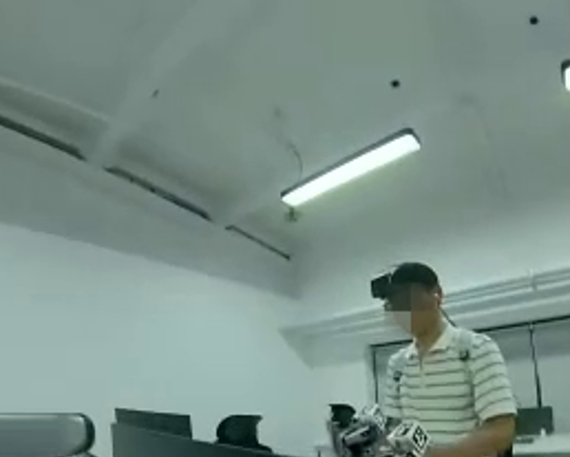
point (129, 385) camera distance - 226 cm
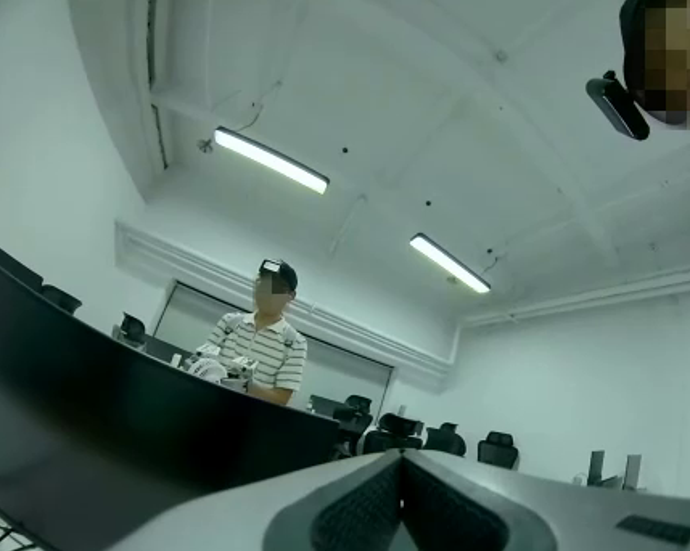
point (439, 175) camera distance - 237 cm
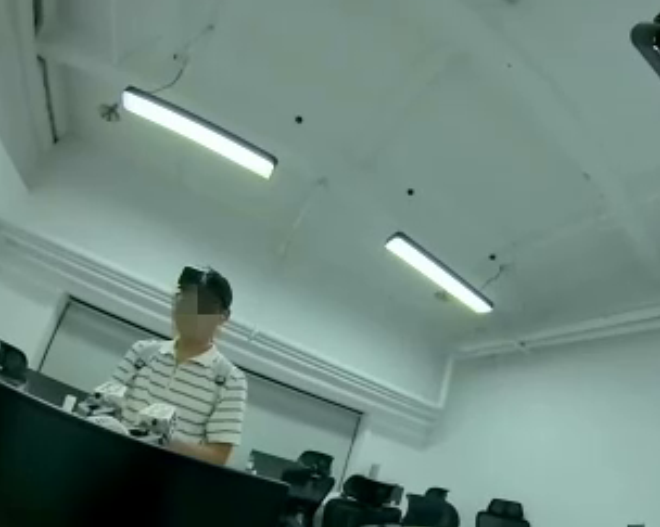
the person at (183, 378) camera distance - 103 cm
